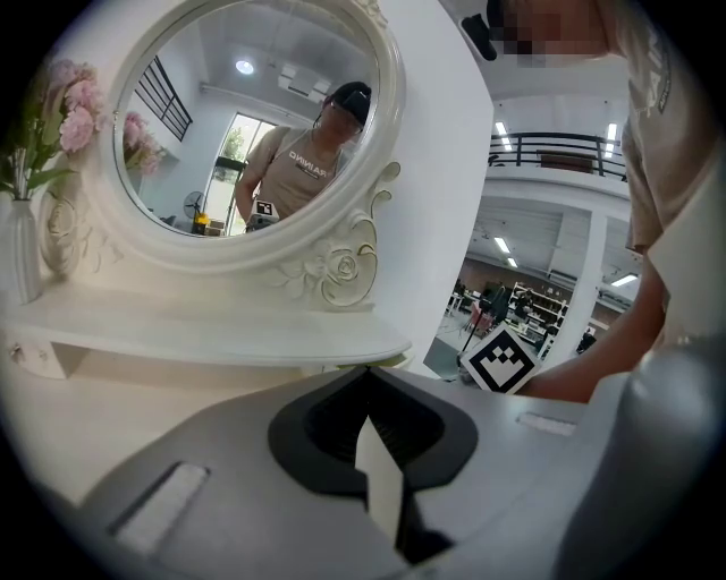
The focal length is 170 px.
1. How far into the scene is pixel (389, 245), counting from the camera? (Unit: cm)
42.3 centimetres
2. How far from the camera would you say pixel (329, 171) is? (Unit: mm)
265 millimetres
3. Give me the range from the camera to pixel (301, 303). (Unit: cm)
29.7 centimetres
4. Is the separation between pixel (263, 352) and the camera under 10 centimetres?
nope
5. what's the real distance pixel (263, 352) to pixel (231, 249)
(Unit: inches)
5.7 inches
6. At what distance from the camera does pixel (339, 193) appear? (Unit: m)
0.259 metres
